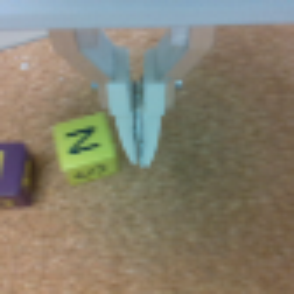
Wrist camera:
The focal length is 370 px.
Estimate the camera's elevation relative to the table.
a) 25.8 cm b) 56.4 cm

a

